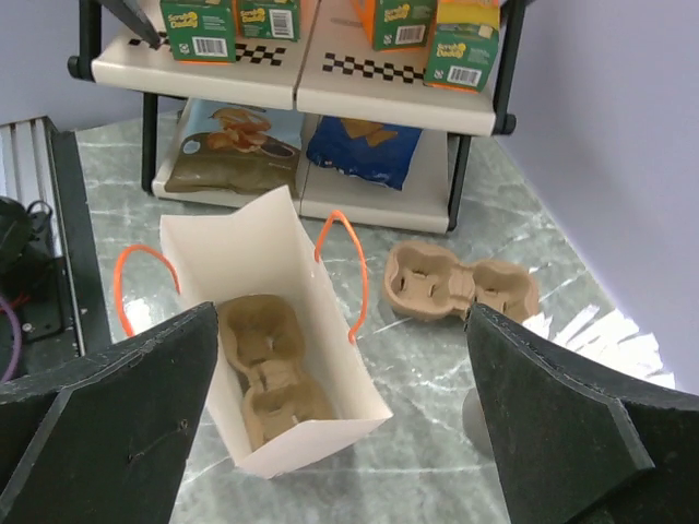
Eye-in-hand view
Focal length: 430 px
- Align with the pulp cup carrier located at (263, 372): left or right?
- left
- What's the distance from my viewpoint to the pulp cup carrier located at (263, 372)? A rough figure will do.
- 21in
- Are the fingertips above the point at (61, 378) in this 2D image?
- yes
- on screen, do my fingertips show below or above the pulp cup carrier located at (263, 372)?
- above
